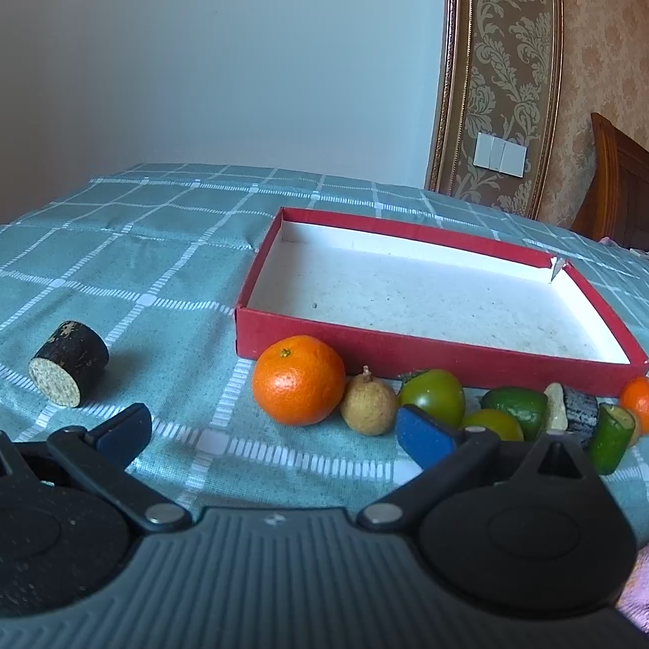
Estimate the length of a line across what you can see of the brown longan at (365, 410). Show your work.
Physical span: about 2.6 cm
Edges: (350, 428), (388, 384)
Span in pixels = sqrt((388 - 350)^2 + (428 - 384)^2) = 58 px
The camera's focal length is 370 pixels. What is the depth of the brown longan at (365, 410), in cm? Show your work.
Distance from the camera = focal length * physical span / span in pixels = 370 * 2.6 / 58 = 16.6 cm
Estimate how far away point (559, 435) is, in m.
0.076
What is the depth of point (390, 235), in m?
0.335
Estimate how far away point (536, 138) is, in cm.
71.5
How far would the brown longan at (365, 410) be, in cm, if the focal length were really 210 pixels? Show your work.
Distance from the camera = focal length * physical span / span in pixels = 210 * 2.6 / 58 = 9.4 cm
